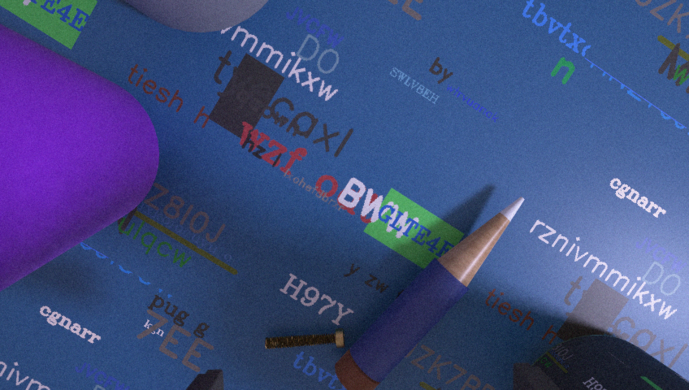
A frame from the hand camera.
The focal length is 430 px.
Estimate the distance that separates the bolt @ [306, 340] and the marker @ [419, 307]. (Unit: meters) Around 0.049 meters, point to point.
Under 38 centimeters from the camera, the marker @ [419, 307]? yes
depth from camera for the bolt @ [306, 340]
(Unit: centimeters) Depth: 17.9 centimeters.
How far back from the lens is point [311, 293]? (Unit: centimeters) Approximately 18.2 centimeters.
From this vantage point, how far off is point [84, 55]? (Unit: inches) Somewhere near 6.7 inches.
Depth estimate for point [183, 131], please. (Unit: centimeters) Depth: 17.3 centimeters.
